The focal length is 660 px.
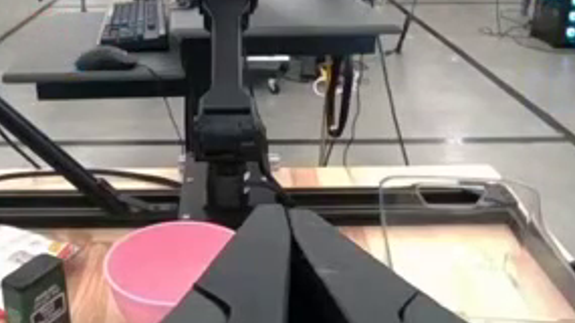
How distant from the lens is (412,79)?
4.135 meters

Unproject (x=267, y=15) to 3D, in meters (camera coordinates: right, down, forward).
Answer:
(-0.045, -0.308, 1.369)

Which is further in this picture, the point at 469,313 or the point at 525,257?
the point at 525,257

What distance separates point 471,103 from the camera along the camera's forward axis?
3.735 meters

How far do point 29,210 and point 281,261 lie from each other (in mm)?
828

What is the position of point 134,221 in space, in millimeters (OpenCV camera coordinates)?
(-198, 76, 831)

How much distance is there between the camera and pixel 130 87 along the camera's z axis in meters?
1.250

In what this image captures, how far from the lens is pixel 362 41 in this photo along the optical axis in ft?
4.234

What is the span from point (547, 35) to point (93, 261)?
15.394ft

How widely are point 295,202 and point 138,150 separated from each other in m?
2.262

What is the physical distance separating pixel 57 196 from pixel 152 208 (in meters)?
0.142

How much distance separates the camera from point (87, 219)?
82.8 centimetres

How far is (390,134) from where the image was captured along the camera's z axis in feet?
10.770

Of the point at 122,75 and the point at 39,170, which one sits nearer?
the point at 39,170

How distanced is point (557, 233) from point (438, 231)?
1.833 m

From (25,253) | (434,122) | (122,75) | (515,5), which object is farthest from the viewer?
(515,5)

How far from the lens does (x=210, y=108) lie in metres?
0.806

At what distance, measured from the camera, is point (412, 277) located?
0.767 meters

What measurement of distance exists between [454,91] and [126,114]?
6.303 feet

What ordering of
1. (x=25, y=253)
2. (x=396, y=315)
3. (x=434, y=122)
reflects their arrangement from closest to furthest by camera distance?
(x=396, y=315) < (x=25, y=253) < (x=434, y=122)

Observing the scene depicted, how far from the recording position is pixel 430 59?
4.575 metres

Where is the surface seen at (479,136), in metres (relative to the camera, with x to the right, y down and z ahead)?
(0.937, -0.129, 3.335)
